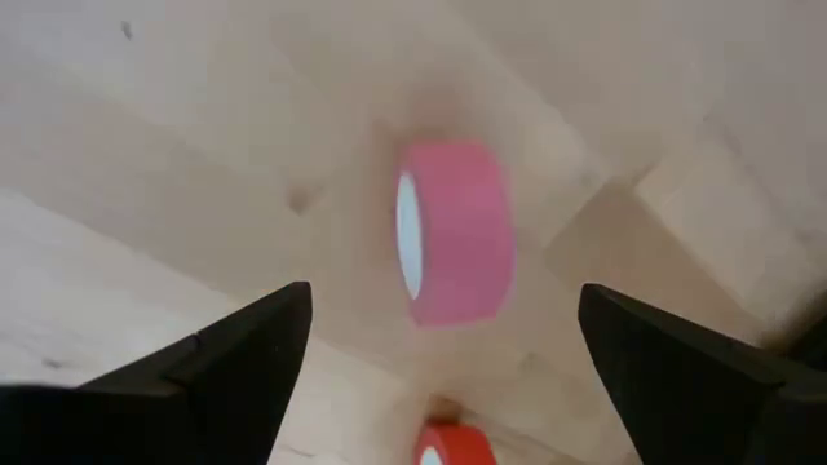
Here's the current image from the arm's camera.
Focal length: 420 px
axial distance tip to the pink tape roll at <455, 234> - 11 millimeters.
